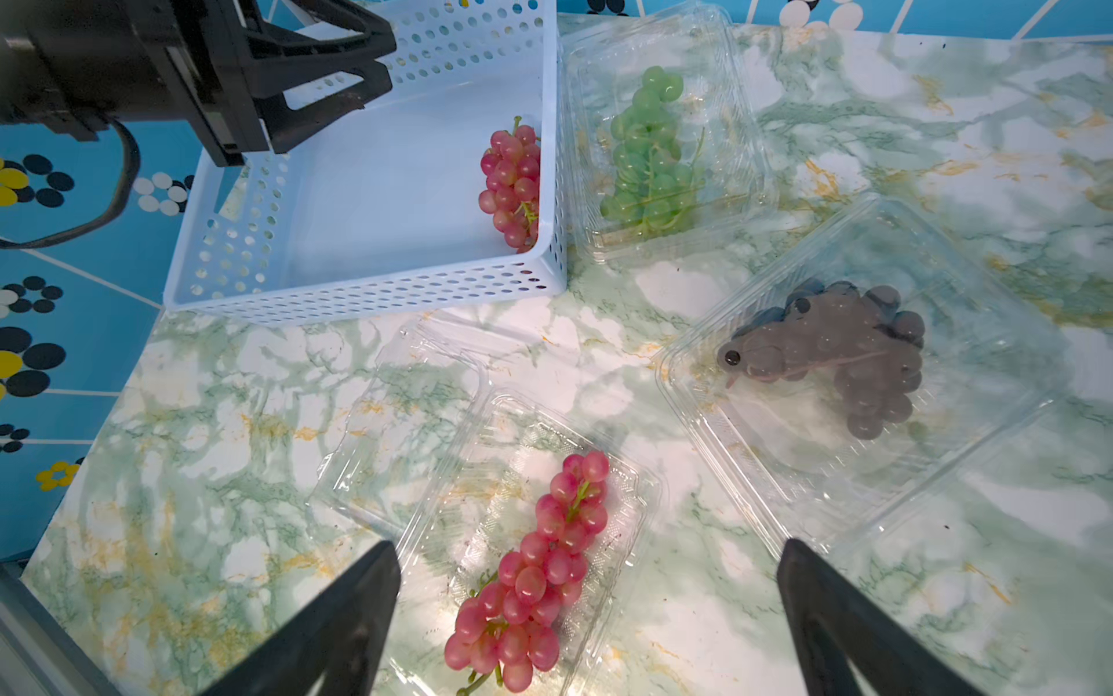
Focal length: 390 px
> checking depth order, the container at column 767, row 404 or the basket at column 345, row 228 nearer the camera?
The container.
> Estimate the container at column 767, row 404's real width, not how big it looks in the image. No need to be exact.
Roughly 22 cm.
> How much distance lies between the basket at column 345, row 228 and the container at column 767, row 404, point to point? No need to be exact.
Roughly 42 cm.
